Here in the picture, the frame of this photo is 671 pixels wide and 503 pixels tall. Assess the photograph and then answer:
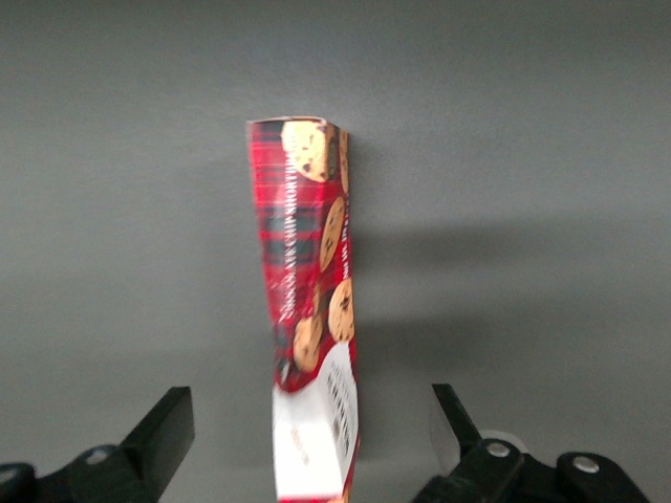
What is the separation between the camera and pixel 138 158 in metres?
0.291

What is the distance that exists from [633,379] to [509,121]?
0.209m

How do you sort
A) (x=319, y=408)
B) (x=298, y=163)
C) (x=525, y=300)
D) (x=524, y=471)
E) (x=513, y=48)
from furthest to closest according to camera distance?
(x=525, y=300) → (x=513, y=48) → (x=319, y=408) → (x=298, y=163) → (x=524, y=471)

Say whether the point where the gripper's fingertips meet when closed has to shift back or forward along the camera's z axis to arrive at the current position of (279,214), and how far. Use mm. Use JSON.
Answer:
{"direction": "forward", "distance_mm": 40}

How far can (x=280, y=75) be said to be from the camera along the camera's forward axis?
27.6 cm

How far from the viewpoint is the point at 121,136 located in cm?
28.9

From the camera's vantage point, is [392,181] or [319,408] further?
[392,181]

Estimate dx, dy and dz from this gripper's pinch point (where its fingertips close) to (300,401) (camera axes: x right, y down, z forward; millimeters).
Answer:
(-9, 26, 57)

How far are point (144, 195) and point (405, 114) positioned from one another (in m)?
0.195

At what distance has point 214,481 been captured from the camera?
33.1 centimetres

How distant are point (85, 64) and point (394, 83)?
215 millimetres

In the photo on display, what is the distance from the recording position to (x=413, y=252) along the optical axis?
291 mm

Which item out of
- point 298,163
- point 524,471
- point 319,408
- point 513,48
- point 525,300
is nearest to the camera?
point 524,471

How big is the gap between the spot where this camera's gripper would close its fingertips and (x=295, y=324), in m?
0.052

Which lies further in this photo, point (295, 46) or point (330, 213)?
point (295, 46)

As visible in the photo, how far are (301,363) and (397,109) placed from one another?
17.8cm

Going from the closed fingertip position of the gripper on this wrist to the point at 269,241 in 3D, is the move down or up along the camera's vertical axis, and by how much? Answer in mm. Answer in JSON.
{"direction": "up", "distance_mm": 60}

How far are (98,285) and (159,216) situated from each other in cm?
7.5

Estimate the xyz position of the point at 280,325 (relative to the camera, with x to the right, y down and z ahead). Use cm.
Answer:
(-3.0, 3.6, 21.1)

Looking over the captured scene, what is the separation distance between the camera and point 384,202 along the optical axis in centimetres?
28.6

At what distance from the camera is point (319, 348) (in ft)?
0.778

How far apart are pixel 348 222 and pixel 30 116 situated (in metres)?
0.240

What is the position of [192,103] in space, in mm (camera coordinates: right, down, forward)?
(-102, -107, 282)

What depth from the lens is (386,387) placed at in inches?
12.15

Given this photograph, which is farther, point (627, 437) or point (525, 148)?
point (627, 437)

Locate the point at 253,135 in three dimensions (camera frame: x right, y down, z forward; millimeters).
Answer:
(-42, -60, 202)

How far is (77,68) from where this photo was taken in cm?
28.3
